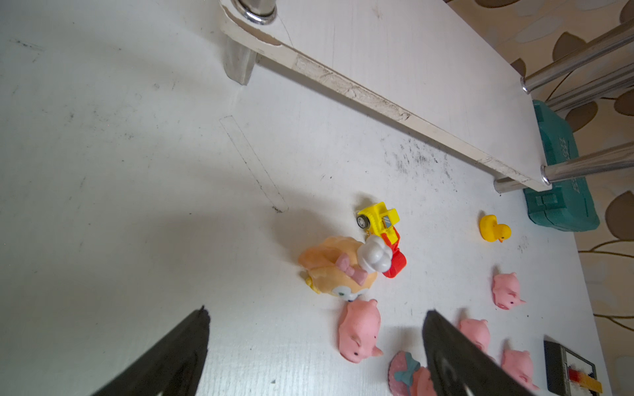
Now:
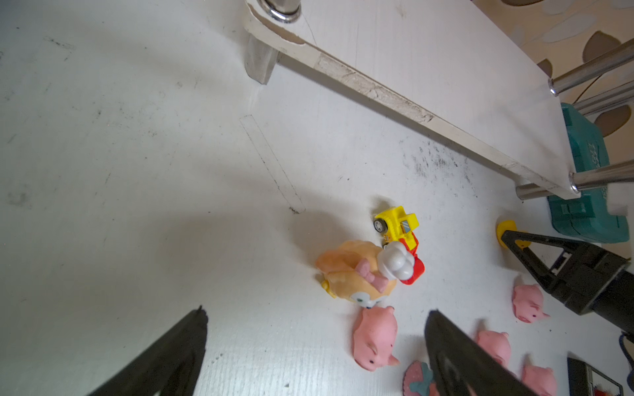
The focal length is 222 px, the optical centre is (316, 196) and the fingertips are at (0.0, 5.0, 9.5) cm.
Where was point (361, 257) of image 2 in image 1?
[341, 252]
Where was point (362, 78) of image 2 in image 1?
[339, 78]
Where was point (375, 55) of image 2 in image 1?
[351, 55]
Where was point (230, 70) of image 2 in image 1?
[209, 71]
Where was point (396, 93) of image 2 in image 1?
[373, 93]
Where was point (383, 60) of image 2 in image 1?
[360, 61]
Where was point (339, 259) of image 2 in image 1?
[320, 254]
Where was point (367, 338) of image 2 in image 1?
[351, 331]
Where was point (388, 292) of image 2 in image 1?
[369, 285]
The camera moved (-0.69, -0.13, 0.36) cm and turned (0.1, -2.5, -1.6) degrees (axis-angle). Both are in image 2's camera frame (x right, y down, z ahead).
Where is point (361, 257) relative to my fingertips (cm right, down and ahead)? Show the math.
Match in image 1: (341, 252)
Lens distortion: small
With the camera's turn undone = (341, 252) rotated by (-0.1, 2.5, 1.6) degrees = (349, 254)
Parallax in x = 349 - 361 = -12 px
Pixels from centre = 349 - 316 = 33 px
Depth = (focal length · move right - pixels from centre · move ahead) / parallax = (222 · (-0.69) - 33 · 0.36) / (-12) = (-153.18 - 11.88) / (-12) = -165.06 / (-12) = 13.8 cm
Right of the camera ≈ 2.8 cm
Down from the camera ≈ 3.6 cm
From the fingertips = (right, down, depth) - fingertips = (2.8, 3.6, 13.8) - (0.0, 5.0, 9.5) = (2.8, -1.4, 4.3) cm
If I closed now, would that point be between the fingertips? no
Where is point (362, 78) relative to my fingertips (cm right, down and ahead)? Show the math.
Match in image 1: (339, 78)
Lens distortion: small
With the camera's turn undone = (339, 78) rotated by (-0.1, 2.5, 1.6) degrees = (352, 79)
Parallax in x = 352 - 362 = -10 px
Pixels from centre = 352 - 316 = 36 px
Depth = (focal length · move right - pixels from centre · move ahead) / parallax = (222 · (-0.69) - 36 · 0.36) / (-10) = (-153.18 - 12.96) / (-10) = -166.14 / (-10) = 16.6 cm
Right of the camera ≈ 3.5 cm
Down from the camera ≈ -8.3 cm
From the fingertips = (right, down, depth) - fingertips = (3.5, -8.3, 16.6) - (0.0, 5.0, 9.5) = (3.5, -13.3, 7.1) cm
If I closed now, would that point be between the fingertips? no
